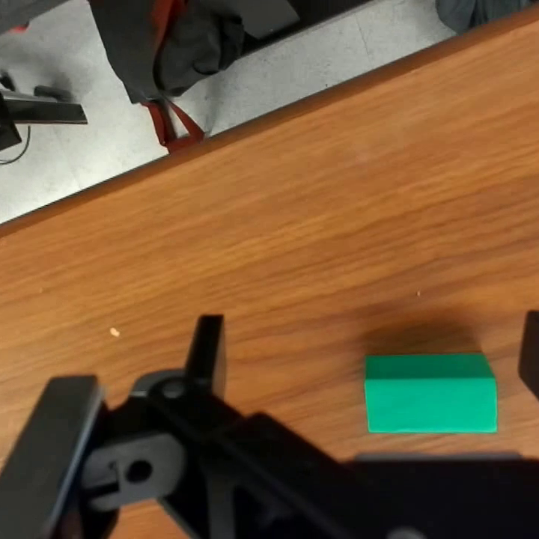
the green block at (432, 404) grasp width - 1.5 inches
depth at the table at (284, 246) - 11.1 inches
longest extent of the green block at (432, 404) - 2.4 inches
